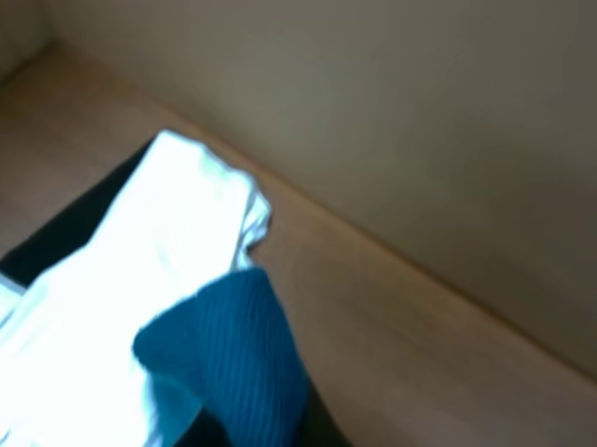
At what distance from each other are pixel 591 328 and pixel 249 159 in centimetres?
43.1

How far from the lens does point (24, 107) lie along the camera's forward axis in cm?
50.3

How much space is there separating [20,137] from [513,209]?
56.0cm

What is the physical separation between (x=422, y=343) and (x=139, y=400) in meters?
0.328

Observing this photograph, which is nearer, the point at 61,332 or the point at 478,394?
the point at 61,332

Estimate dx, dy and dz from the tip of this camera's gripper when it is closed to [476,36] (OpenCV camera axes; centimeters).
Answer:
(11.7, -14.9, 16.0)

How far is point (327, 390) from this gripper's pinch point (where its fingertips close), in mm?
391

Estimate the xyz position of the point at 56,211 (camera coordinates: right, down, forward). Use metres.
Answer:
(-0.289, -0.014, 0.458)

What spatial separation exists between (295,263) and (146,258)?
0.585 feet

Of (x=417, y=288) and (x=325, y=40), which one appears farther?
(x=417, y=288)

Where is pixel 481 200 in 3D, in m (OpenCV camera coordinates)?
(0.161, -0.020, 0.368)

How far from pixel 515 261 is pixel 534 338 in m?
0.173

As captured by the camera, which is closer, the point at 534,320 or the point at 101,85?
the point at 534,320

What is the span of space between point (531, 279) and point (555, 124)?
0.206 meters

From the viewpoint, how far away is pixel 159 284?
435 mm

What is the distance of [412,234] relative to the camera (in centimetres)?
47.9

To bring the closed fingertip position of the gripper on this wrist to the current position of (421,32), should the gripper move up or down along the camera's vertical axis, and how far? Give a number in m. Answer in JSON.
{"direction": "up", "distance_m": 0.159}

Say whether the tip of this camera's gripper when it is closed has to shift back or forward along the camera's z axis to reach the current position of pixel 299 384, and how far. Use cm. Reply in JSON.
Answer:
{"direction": "back", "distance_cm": 2.1}

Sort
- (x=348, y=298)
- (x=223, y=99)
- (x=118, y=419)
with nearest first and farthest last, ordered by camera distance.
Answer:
(x=118, y=419)
(x=223, y=99)
(x=348, y=298)

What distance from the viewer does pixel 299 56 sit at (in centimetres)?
34.4

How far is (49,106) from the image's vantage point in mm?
512

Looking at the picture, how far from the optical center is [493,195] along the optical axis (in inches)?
14.04

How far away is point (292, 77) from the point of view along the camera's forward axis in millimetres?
369

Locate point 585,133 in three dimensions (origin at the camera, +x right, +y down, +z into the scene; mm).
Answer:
(182, -57, 269)

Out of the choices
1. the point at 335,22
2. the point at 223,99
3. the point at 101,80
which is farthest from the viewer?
the point at 101,80

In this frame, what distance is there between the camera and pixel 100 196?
47.2cm

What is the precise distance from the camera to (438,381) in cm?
48.7
